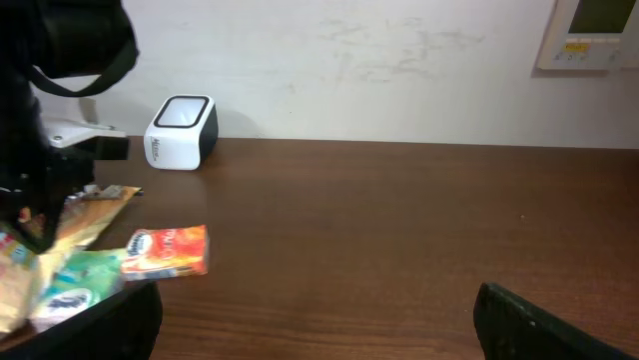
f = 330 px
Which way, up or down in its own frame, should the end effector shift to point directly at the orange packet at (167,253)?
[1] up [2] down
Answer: 2
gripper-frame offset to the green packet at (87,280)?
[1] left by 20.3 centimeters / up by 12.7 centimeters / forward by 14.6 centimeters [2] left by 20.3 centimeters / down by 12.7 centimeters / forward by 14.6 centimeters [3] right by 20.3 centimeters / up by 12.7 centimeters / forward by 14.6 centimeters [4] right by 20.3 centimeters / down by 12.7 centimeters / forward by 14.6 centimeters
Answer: 2
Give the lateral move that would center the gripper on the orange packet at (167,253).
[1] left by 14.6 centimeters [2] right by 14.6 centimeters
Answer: 1
